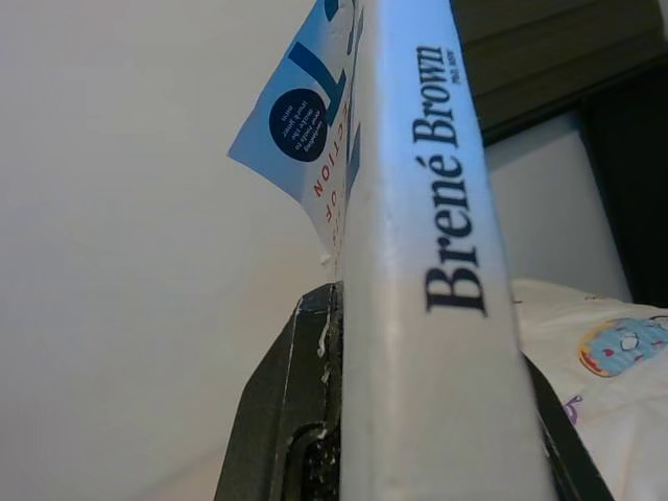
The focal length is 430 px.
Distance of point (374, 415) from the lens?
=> Maybe 5 centimeters.
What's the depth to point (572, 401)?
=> 51 centimeters.
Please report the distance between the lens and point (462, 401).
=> About 5 centimeters from the camera.
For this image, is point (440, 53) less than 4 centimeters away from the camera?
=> no
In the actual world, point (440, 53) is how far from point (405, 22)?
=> About 1 centimeter, straight-line.
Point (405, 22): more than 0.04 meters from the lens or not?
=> yes
